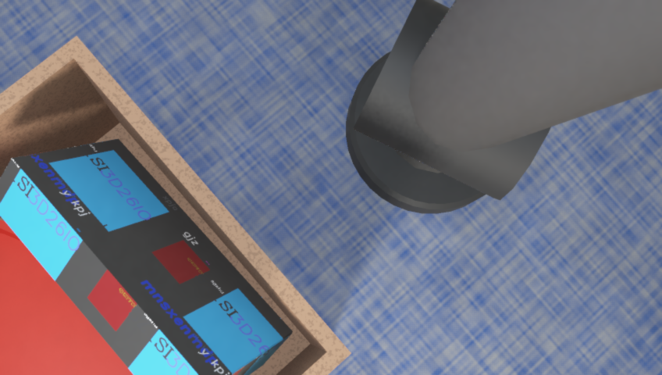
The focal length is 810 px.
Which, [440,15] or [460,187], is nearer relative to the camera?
[440,15]

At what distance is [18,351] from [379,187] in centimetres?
29.3

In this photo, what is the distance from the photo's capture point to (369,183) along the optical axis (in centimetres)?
66.3

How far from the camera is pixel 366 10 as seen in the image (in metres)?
0.704

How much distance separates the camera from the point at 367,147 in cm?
64.8

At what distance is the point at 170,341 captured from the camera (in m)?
0.452

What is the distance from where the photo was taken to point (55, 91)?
1.715 feet

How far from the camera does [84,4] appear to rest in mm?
683

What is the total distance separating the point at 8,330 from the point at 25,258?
50mm

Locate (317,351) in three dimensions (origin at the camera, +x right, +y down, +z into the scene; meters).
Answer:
(-0.009, 0.109, 0.537)

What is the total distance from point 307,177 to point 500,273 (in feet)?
0.594

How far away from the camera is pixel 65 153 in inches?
20.27

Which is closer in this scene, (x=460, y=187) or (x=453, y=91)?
(x=453, y=91)

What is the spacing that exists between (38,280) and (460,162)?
0.981 ft

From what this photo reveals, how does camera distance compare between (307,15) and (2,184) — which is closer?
(2,184)

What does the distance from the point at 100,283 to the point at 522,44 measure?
29.6 centimetres

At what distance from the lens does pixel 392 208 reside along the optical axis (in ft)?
2.222

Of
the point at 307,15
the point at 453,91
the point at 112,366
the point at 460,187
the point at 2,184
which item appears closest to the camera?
the point at 453,91

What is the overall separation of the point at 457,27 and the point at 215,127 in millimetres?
355

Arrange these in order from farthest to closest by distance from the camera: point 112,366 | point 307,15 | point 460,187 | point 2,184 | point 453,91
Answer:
point 307,15 > point 460,187 > point 112,366 > point 2,184 > point 453,91

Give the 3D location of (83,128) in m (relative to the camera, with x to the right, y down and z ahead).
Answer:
(-0.189, -0.045, 0.615)

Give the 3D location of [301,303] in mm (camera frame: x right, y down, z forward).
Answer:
(-18, 70, 490)

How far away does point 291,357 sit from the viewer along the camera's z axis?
2.125 ft
